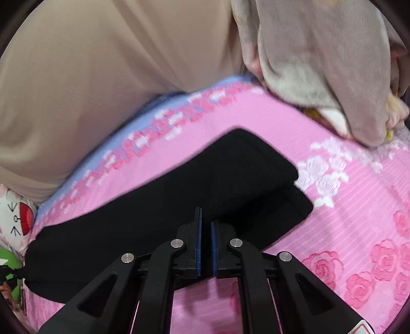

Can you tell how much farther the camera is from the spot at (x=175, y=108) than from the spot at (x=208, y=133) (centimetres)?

11.5

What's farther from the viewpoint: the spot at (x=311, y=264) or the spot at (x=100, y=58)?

spot at (x=100, y=58)

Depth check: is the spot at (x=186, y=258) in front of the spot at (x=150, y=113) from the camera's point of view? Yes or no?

Yes.

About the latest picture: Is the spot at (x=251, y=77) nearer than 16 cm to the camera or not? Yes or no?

No.

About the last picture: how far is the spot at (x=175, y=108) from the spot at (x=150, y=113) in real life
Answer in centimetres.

8.9

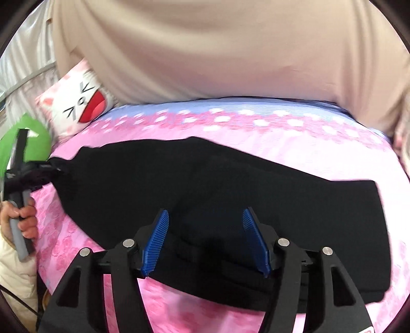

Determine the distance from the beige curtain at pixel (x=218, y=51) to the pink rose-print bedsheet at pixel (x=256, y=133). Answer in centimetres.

23.2

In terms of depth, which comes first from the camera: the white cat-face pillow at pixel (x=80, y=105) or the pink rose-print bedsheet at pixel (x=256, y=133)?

pink rose-print bedsheet

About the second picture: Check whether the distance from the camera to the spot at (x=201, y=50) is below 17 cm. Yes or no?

No.

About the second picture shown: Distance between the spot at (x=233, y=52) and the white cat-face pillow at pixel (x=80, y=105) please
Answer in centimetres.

68.0

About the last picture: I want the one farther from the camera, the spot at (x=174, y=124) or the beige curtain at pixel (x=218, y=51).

spot at (x=174, y=124)

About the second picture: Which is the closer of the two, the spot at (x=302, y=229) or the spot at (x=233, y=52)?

spot at (x=302, y=229)

